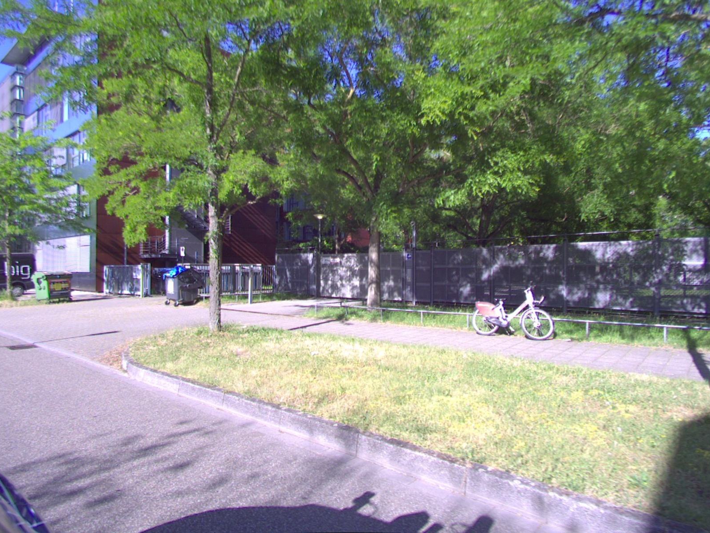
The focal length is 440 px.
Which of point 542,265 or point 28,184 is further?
point 28,184

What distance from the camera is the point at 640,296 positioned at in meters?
13.2

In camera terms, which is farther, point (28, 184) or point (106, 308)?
point (28, 184)

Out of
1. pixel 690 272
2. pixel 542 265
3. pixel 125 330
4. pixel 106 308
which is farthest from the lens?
pixel 106 308

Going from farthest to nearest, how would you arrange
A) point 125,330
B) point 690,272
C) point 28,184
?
point 28,184
point 690,272
point 125,330

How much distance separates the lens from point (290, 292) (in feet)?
69.5

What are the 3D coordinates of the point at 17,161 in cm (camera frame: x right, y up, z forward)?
(-1473, 443, 1924)

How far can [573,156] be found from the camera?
858cm

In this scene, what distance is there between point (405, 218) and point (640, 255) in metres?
7.81

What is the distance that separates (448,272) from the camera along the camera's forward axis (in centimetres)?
1732

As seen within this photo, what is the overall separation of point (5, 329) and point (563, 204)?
17.5 metres

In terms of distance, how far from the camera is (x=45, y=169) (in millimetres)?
19938

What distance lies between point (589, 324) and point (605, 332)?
3.13 feet

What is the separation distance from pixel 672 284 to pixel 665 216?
5251 mm

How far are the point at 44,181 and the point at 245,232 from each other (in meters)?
15.9

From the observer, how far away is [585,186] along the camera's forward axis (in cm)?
1544

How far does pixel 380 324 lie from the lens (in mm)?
11551

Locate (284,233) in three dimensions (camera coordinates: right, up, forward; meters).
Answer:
(-6.95, 3.10, 43.39)

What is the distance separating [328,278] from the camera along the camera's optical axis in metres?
21.7

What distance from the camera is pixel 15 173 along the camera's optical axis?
21923mm

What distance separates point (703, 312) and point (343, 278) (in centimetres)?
1342

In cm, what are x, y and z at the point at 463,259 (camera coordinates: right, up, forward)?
(415, 28, 1688)

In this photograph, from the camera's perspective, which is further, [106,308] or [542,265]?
[106,308]
